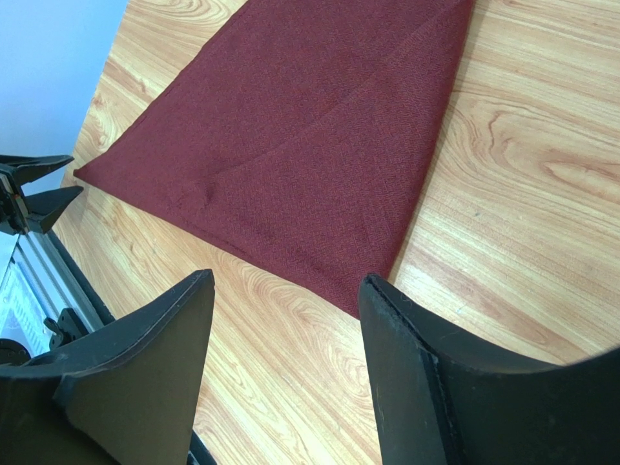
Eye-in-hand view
- the napkin at <305, 146> side-to-side offset from the jaws: 0.7 inches right
- remaining fingertip advance to the napkin at <305, 146>: 8.0 inches
